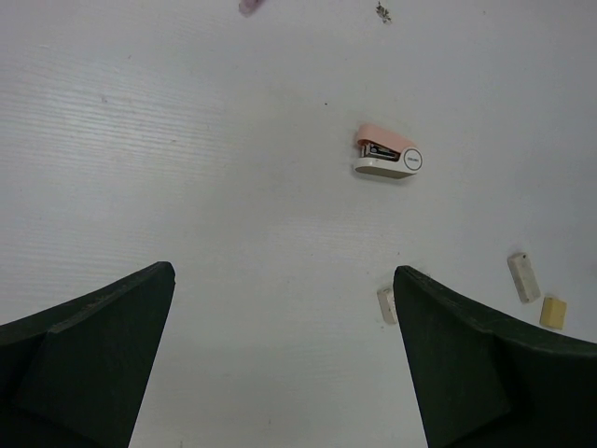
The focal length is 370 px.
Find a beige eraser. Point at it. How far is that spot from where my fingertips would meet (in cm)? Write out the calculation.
Where the fingertips would meet: at (281, 271), depth ~ 14.9 cm
Beige eraser: at (554, 308), depth ~ 41.5 cm
Ahead = object depth - fingertip depth = 41.5 - 14.9 = 26.6 cm
Right of the fingertips ~ 30.5 cm
Down from the fingertips ~ 7.4 cm
Total distance = sqrt(ahead**2 + right**2 + down**2) = sqrt(26.6**2 + 30.5**2 + 7.4**2) = 41.1 cm
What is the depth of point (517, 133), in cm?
42.4
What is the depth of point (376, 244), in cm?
35.2
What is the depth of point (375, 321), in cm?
34.7
